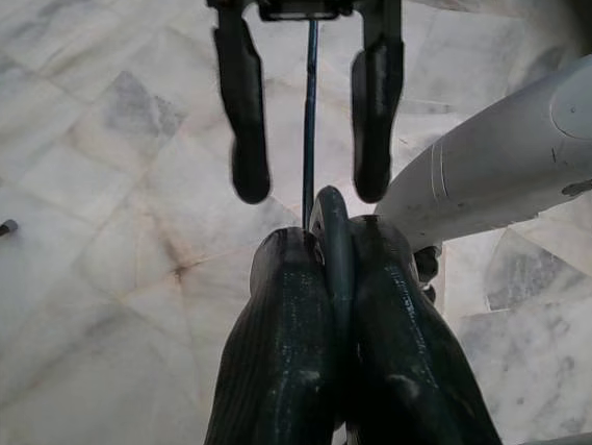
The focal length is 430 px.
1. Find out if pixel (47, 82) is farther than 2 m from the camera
No
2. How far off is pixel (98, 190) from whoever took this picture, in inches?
Approx. 39.1 in
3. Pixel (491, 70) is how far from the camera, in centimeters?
Approx. 109.0 cm
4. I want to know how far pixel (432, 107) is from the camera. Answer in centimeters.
Approx. 106.0 cm
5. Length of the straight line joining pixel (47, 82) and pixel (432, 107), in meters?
Approx. 1.019 m
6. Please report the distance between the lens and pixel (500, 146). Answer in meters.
Approx. 0.297 m
